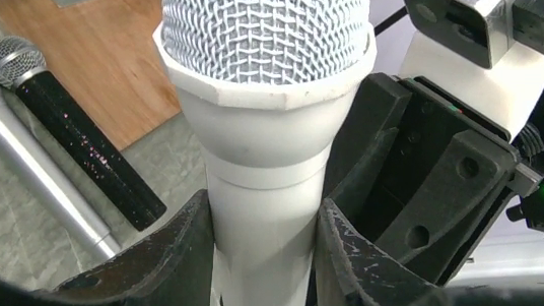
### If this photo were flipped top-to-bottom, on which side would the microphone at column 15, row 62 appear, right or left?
left

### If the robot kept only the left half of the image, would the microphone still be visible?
yes

